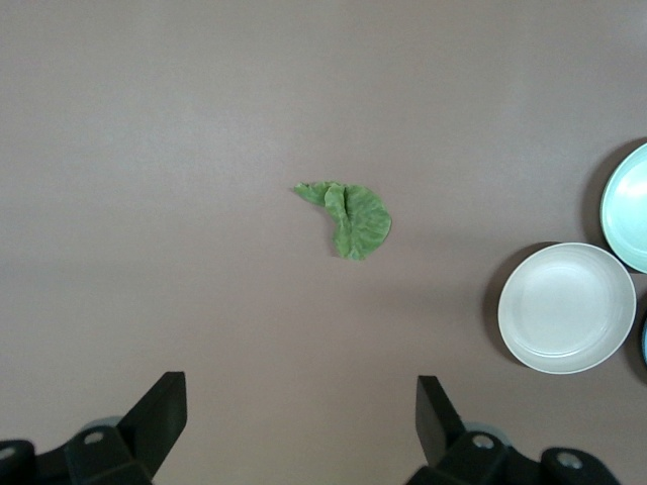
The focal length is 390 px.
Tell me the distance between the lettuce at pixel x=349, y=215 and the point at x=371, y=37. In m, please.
approximately 0.247m
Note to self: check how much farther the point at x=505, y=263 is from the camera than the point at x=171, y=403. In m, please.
approximately 0.443m
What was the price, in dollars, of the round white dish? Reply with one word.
Unknown
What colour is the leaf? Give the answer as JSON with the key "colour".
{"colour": "green"}
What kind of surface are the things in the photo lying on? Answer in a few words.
A plain, smooth greyish surface
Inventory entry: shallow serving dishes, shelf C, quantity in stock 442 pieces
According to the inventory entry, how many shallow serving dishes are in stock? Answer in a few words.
442 pieces
